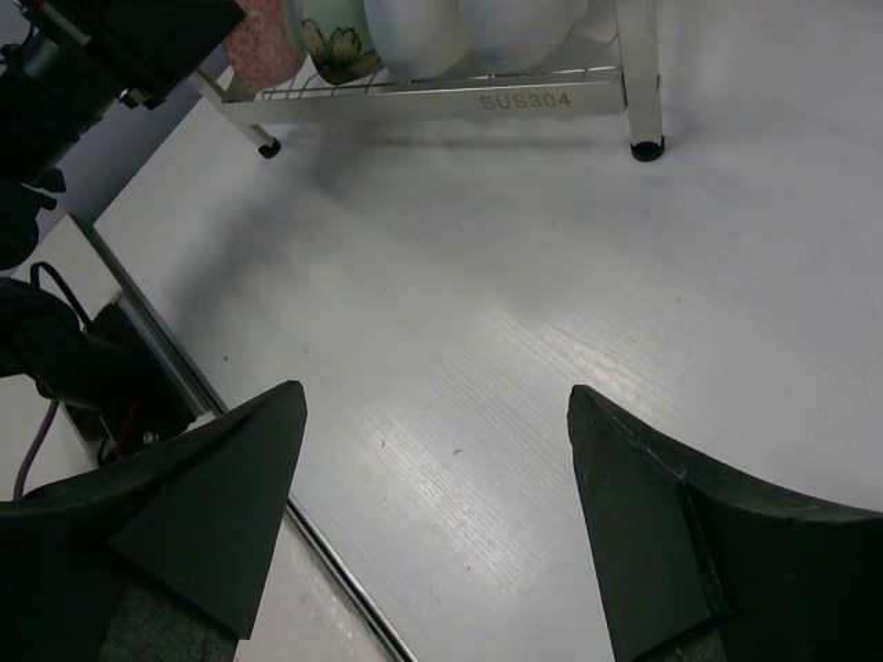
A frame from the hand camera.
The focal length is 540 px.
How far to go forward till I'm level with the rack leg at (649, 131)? 264 mm.
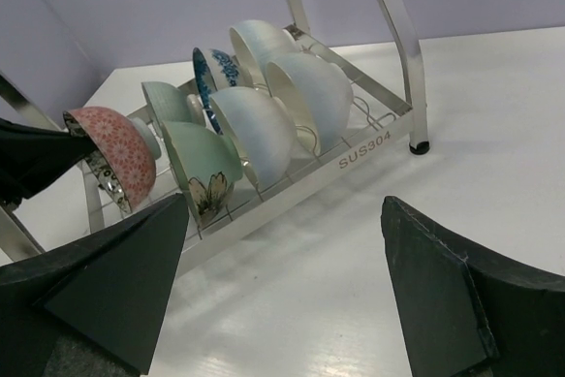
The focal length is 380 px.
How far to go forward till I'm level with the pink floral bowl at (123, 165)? 132 mm.
